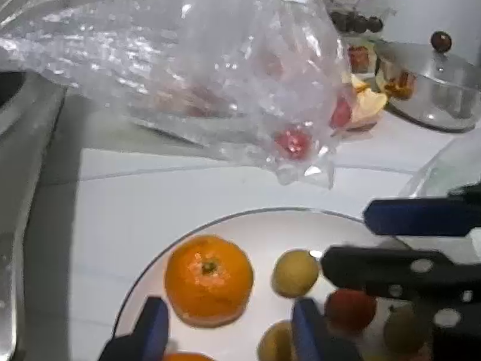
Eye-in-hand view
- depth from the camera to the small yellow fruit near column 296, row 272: 7.5 inches
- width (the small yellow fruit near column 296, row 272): 0.9 inches
